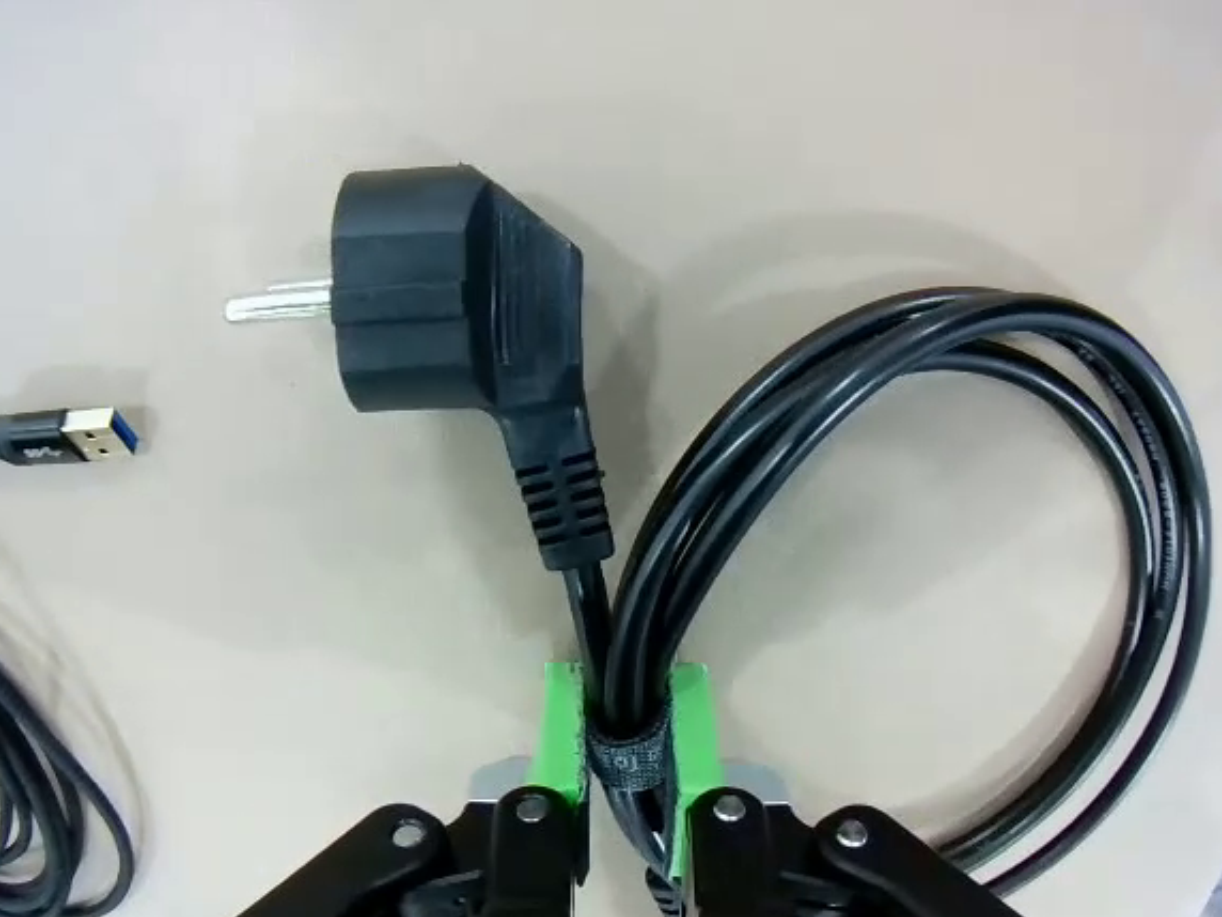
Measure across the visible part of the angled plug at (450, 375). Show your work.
Physical span ≈ 3.5 cm
Edge pixels: (344, 387), (582, 362)
Span in pixels = √((582 − 344)² + (387 − 362)²) = 239 px
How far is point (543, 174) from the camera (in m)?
0.120
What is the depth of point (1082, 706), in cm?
16.6
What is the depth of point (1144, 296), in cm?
12.9
